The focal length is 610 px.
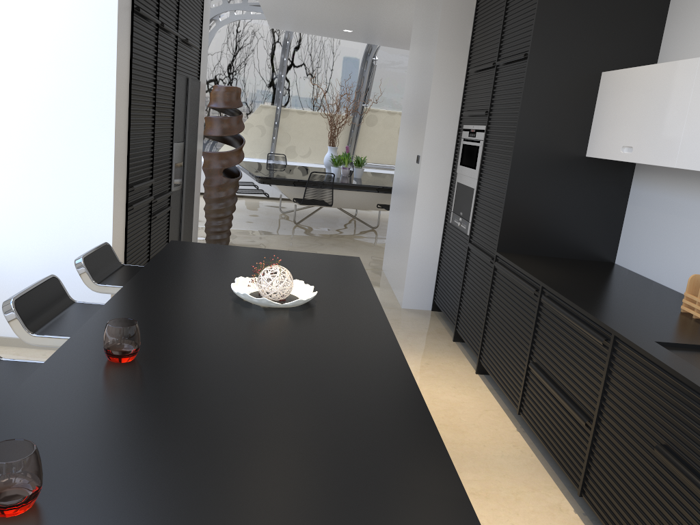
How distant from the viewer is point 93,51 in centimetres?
339

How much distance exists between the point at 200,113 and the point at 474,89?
2.82 meters

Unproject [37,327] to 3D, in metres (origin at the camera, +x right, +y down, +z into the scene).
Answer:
(-1.09, 0.22, 2.11)

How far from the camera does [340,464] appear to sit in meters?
1.27

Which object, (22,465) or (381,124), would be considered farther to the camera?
(381,124)

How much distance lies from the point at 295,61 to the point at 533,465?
9.55 meters

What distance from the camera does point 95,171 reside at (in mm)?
3535

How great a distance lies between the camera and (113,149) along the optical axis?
351 centimetres

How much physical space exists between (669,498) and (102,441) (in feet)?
6.06

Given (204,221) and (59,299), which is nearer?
(59,299)

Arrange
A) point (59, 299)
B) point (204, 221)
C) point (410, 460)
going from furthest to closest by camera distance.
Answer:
point (204, 221), point (59, 299), point (410, 460)

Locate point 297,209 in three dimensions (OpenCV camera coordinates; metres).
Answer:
(-0.87, -0.87, 9.99)

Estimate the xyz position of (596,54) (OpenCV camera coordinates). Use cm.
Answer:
(150, -127, 370)

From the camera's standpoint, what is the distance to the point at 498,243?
3925mm

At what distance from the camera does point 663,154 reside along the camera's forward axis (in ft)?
9.95

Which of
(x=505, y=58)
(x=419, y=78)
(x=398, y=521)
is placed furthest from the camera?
(x=419, y=78)

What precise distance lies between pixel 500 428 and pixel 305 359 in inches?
76.9

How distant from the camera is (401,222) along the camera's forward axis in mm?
5896

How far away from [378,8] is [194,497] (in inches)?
270

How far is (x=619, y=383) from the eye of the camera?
2.41 m

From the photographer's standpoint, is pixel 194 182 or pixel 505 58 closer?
pixel 505 58

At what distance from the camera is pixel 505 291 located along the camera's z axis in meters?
3.73

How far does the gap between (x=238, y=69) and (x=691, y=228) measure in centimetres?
916
